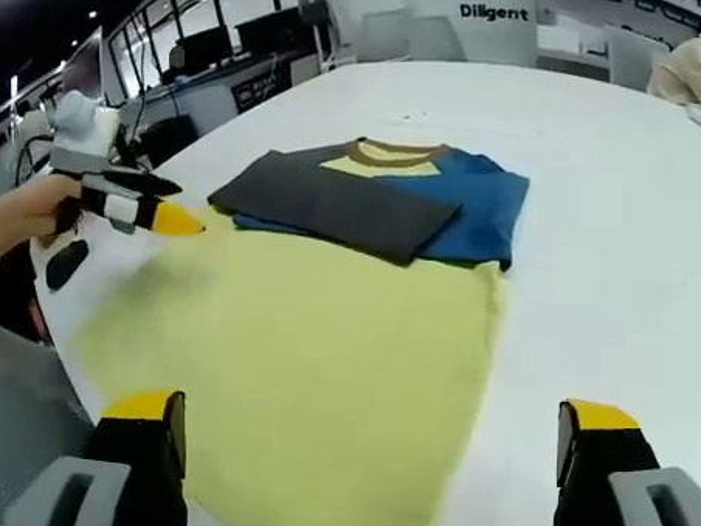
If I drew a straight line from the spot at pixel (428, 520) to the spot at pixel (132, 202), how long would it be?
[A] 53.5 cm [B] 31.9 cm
B
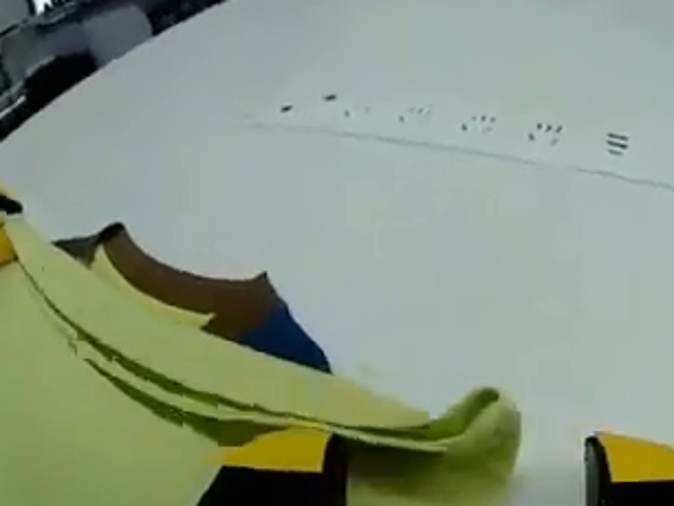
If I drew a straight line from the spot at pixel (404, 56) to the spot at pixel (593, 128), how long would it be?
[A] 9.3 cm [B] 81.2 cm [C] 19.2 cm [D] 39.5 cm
C
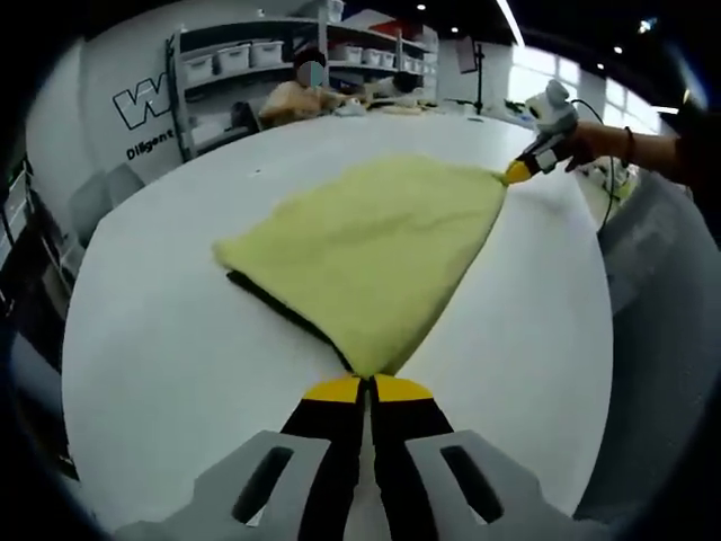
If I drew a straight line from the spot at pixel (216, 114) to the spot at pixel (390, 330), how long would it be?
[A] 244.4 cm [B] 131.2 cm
A
